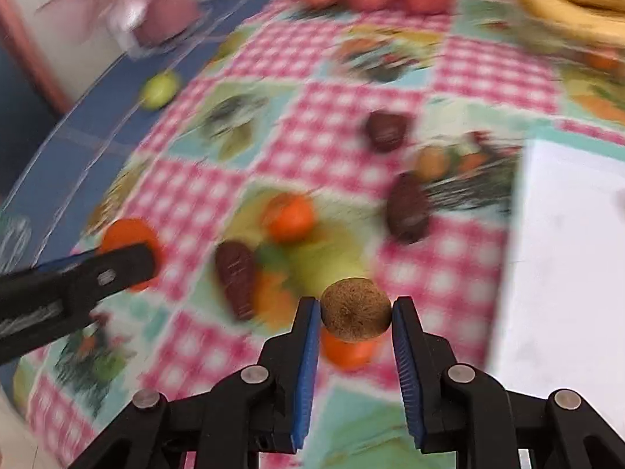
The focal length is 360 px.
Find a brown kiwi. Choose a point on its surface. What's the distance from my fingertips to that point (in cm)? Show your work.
Where the fingertips would meet: at (355, 314), depth ~ 12.9 cm
Brown kiwi: at (355, 308), depth ~ 12.3 cm
Ahead = object depth - fingertip depth = 12.3 - 12.9 = -0.6 cm
Right of the fingertips ~ 0.0 cm
Down from the fingertips ~ -0.4 cm
Straight-line distance = sqrt(ahead**2 + right**2 + down**2) = sqrt((-0.6)**2 + 0.0**2 + (-0.4)**2) = 0.7 cm
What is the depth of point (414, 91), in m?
0.312
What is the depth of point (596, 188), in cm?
23.1
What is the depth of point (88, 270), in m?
0.105
